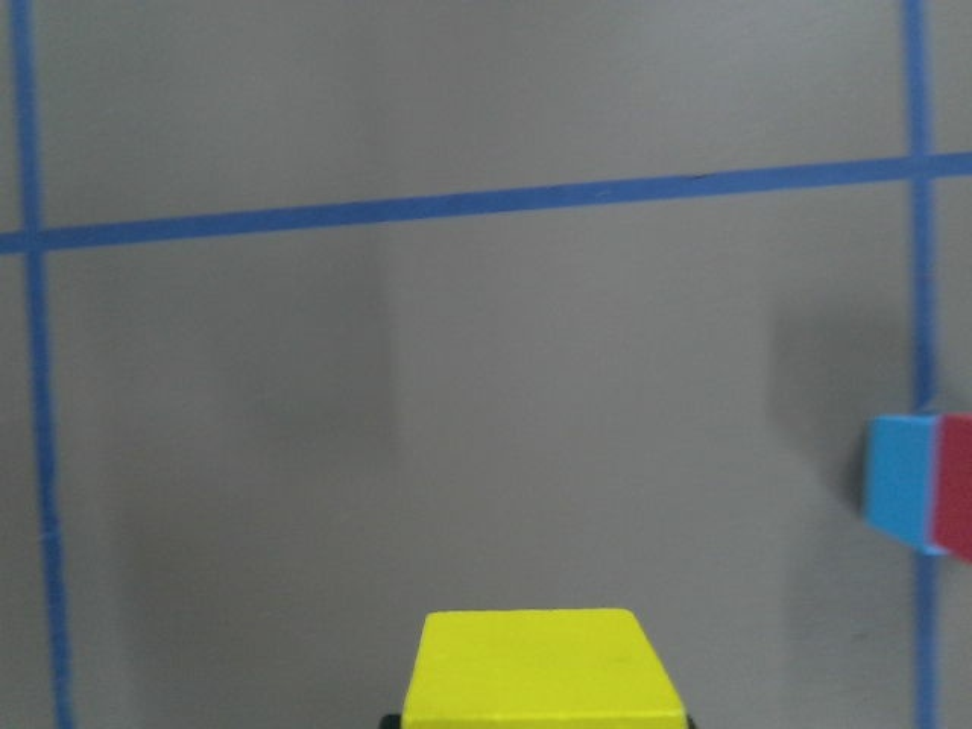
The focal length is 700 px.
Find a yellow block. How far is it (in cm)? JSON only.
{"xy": [518, 669], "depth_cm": 13.9}
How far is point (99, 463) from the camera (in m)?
0.33
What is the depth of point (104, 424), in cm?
33.0
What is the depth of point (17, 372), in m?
0.33
